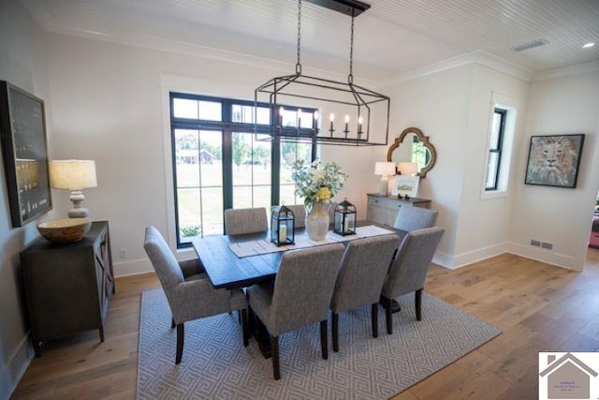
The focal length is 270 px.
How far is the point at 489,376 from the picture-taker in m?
2.02

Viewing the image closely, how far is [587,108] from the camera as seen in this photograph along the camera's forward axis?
12.4ft

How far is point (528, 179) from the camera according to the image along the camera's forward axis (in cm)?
439

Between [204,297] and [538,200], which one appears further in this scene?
[538,200]

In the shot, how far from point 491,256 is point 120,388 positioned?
5.08 m

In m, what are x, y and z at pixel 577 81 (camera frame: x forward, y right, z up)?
(3.84, 3.90, 1.66)

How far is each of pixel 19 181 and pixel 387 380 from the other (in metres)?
3.01

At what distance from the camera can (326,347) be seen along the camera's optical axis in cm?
213

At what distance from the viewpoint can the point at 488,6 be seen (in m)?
2.40

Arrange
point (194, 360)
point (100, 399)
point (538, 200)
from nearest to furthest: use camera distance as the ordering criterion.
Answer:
point (100, 399), point (194, 360), point (538, 200)

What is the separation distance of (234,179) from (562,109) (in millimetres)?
4915

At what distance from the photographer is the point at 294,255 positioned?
1.66 meters

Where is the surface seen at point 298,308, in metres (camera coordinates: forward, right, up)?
(1.89, -0.01, -0.75)

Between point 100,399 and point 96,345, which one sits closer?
point 100,399

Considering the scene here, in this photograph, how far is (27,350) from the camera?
2049 mm

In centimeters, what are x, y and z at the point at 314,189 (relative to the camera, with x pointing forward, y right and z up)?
(247, 13, 9)

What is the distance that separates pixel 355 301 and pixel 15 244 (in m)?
2.57

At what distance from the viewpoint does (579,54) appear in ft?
11.3

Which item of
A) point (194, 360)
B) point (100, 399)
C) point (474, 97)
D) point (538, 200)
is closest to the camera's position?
point (100, 399)

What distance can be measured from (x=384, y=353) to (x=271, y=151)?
3078 millimetres

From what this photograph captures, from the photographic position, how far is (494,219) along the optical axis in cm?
437

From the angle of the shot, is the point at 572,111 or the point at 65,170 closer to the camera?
the point at 65,170

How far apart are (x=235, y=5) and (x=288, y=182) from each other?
253 centimetres
